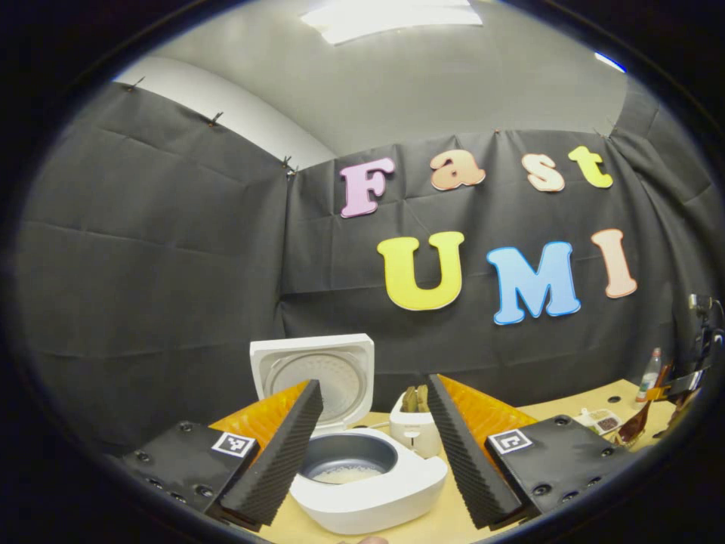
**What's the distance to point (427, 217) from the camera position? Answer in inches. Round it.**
39 in

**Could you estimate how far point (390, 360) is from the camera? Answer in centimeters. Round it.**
92 cm

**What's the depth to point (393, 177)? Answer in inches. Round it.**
43 in

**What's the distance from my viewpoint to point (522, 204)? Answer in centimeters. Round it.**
77 cm

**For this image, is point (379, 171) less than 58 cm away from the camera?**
No

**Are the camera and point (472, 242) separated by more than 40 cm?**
Yes

